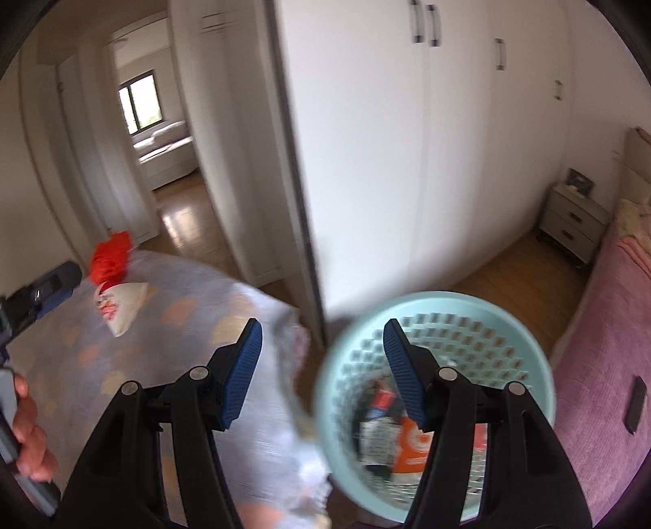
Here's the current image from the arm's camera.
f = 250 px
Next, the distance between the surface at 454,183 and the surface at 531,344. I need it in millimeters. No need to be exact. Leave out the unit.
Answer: 626
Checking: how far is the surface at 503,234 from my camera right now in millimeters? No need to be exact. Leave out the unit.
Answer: 1130
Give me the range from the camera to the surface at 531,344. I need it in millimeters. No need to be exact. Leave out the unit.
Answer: 205
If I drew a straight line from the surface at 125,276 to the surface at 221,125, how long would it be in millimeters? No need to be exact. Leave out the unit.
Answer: 713
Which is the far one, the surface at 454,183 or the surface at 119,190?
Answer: surface at 119,190
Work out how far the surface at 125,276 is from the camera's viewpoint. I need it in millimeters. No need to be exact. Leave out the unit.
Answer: 335
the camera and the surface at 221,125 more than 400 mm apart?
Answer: Yes.
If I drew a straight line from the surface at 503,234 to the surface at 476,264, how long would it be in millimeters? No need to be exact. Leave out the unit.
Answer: 256
